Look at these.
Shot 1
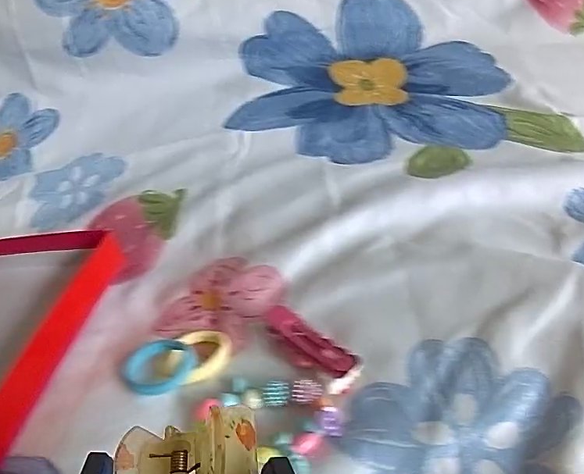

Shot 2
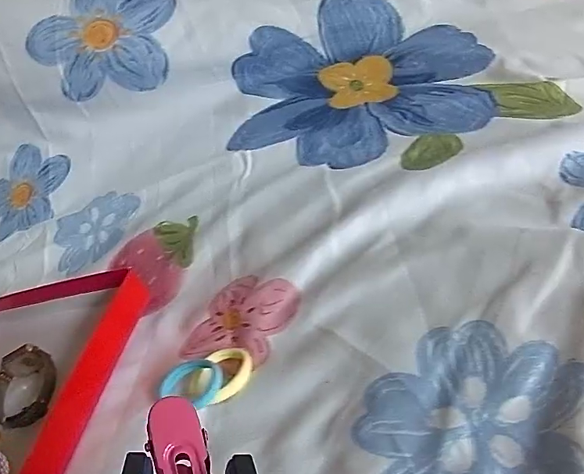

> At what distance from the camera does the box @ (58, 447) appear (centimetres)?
roughly 22.0cm
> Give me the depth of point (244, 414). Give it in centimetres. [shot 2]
roughly 23.1cm
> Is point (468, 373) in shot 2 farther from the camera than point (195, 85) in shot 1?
no
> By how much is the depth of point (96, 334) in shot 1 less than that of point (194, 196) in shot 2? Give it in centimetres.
15.8cm
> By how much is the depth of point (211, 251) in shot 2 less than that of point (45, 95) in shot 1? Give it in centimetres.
15.1cm
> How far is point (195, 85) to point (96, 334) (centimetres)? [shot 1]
roughly 32.6cm
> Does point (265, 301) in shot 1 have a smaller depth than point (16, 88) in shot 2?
yes
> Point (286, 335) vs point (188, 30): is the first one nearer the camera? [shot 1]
yes
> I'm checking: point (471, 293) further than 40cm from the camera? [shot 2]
no
